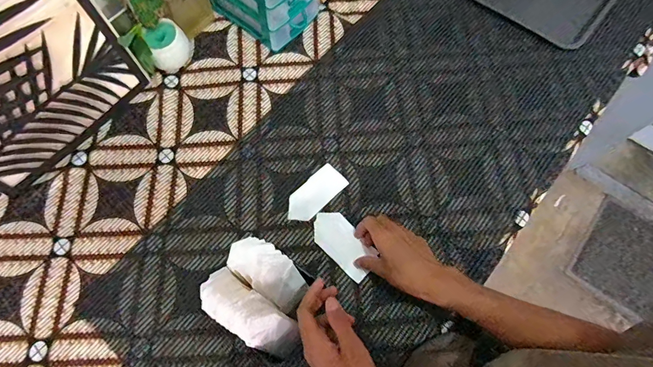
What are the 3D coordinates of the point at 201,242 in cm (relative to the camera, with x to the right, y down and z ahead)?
(-20.0, 9.4, 59.3)

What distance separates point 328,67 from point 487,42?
0.998 ft

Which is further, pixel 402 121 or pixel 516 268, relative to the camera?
pixel 516 268

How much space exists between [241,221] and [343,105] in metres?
0.27

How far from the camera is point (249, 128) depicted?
0.66 meters

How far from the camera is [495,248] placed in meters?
0.59

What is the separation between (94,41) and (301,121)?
34.4 centimetres

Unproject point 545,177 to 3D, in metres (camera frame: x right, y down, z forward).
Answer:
(0.359, -0.009, 0.633)

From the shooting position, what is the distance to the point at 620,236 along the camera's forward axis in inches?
55.03

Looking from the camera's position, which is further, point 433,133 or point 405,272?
point 433,133

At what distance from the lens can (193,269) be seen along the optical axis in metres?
0.58

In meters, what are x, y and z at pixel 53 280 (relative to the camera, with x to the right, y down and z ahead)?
(-0.416, 0.148, 0.559)

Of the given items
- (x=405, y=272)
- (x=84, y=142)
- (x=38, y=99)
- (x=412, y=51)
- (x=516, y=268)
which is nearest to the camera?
(x=405, y=272)

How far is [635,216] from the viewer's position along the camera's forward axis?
55.90 inches

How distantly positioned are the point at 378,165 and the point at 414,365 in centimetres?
30.7

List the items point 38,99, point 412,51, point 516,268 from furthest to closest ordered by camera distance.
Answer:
point 516,268
point 412,51
point 38,99

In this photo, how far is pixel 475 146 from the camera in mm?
658

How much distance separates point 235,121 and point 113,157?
217mm

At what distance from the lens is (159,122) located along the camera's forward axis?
0.66m

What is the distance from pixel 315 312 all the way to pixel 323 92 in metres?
0.42

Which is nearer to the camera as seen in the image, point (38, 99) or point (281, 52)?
point (38, 99)

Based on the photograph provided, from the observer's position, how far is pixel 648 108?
1.22 m

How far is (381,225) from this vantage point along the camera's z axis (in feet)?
1.76
